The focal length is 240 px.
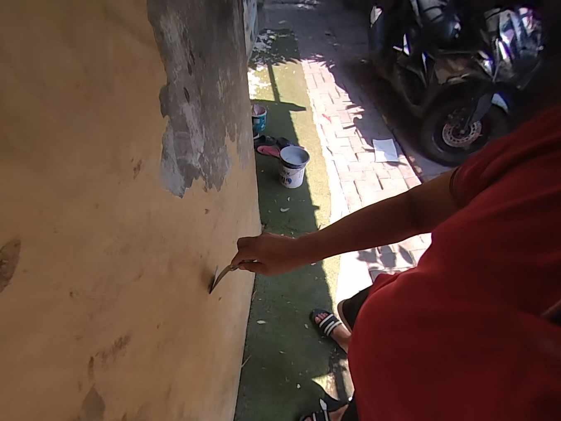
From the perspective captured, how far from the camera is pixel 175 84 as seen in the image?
13.24 inches

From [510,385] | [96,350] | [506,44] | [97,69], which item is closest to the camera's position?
[510,385]

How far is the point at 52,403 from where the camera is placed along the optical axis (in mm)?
185

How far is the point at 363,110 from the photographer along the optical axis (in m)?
2.589

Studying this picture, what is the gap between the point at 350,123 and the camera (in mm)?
2472

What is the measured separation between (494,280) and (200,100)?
0.466 meters

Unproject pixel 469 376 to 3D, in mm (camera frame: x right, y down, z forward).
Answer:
(162, 142, 204)

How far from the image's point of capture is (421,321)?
27.7cm

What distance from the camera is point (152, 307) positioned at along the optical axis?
0.322 m

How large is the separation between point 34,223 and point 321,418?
1358 millimetres

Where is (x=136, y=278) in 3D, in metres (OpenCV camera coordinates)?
(-0.170, 0.080, 0.281)

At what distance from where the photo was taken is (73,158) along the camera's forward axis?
0.186 metres

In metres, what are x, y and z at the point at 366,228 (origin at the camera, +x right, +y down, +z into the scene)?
(0.167, 0.035, 0.462)

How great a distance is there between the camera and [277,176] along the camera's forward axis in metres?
1.917

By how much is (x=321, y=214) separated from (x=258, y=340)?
904 mm

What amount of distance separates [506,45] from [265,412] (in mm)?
2587

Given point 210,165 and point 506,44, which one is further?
point 506,44

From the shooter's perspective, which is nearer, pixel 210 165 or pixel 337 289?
pixel 210 165

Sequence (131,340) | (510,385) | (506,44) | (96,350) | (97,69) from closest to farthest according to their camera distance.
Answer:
(510,385) → (97,69) → (96,350) → (131,340) → (506,44)

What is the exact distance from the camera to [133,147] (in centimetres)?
25.3

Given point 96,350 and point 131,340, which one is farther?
point 131,340

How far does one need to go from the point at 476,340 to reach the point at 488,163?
7.56 inches

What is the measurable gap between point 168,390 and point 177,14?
57.6 centimetres
